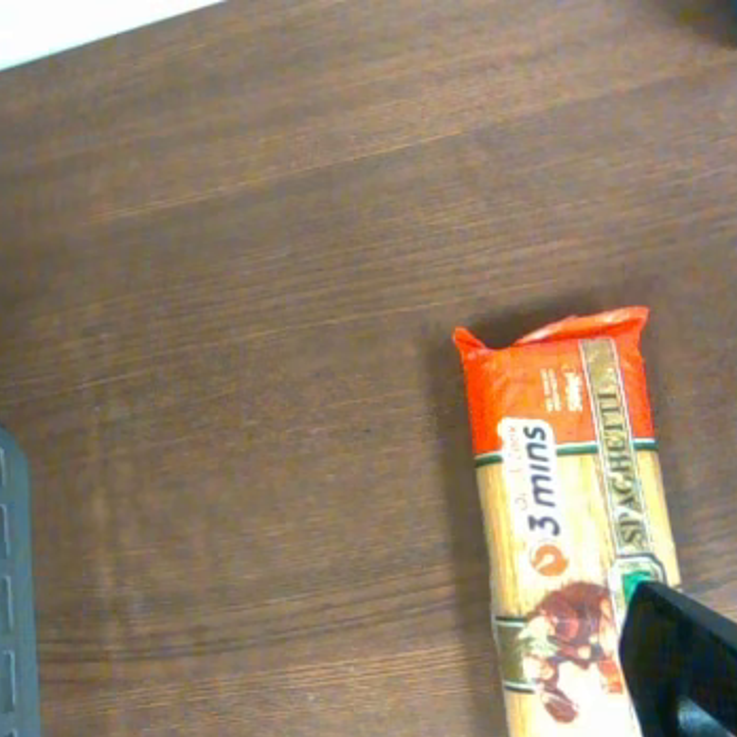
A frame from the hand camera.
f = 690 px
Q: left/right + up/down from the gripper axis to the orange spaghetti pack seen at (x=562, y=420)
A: You'd move 5.1 inches to the right and 3.4 inches down.
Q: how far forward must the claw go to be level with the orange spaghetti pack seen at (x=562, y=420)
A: Roughly 8.4 inches.
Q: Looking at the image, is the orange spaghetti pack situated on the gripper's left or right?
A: Easy: right.
